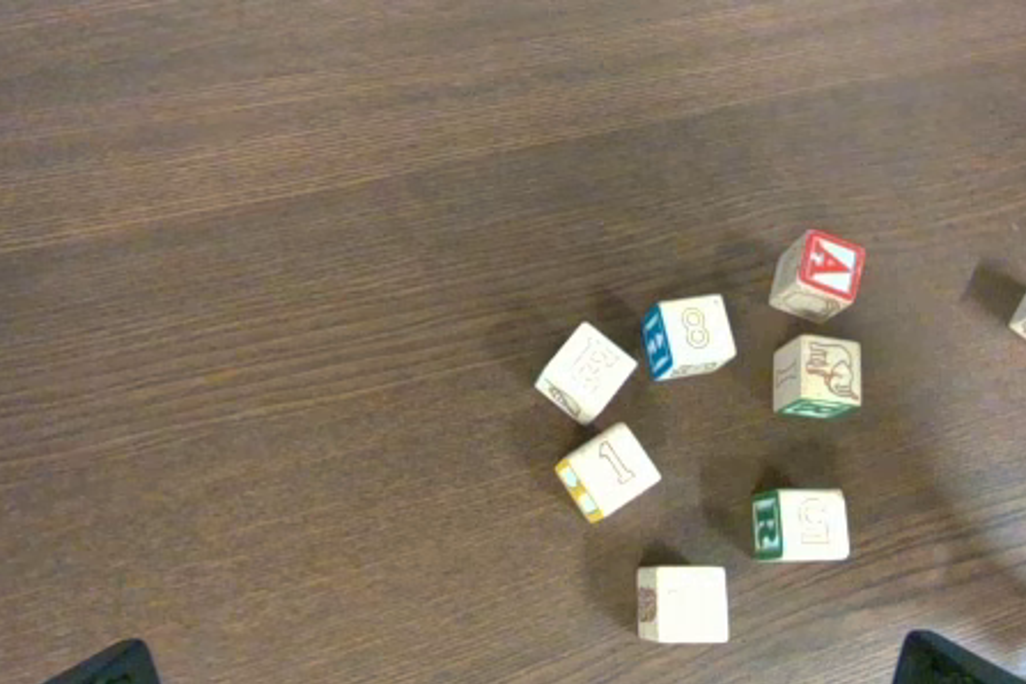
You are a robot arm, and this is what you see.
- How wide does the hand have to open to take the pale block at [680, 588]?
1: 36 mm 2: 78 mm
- 1
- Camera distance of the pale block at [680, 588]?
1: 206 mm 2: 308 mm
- 2
